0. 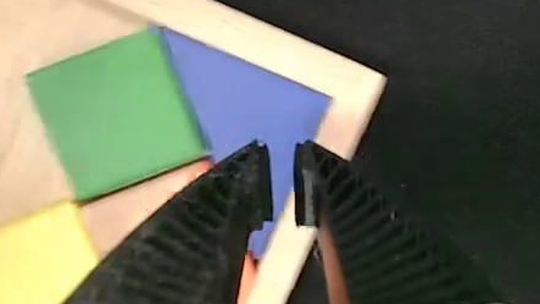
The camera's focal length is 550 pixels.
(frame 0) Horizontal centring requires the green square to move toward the right.
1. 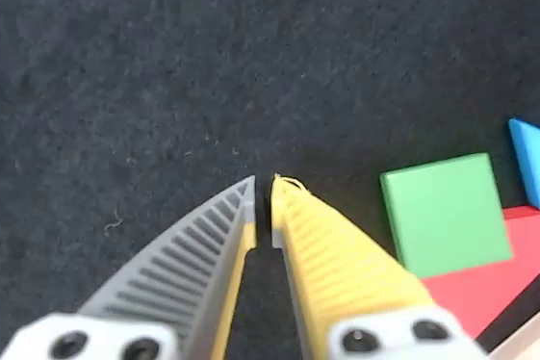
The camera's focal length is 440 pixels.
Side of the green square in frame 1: right.
